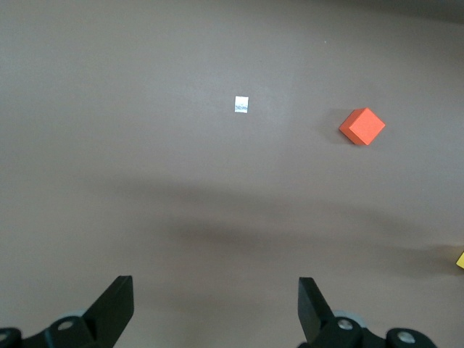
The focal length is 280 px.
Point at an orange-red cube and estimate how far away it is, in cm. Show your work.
Location: (363, 126)
Edges: (350, 139), (373, 114)
Size in the image = √((373 - 350)² + (139 - 114)²) = 34 px
Actual size ≈ 6.0 cm
Distance = focal length · actual size / size in the image = 280 · 6.0 / 34 = 49.4 cm
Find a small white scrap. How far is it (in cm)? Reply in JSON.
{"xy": [241, 101], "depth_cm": 53.4}
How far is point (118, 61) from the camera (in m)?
0.514
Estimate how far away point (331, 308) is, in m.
0.605
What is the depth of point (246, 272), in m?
0.585
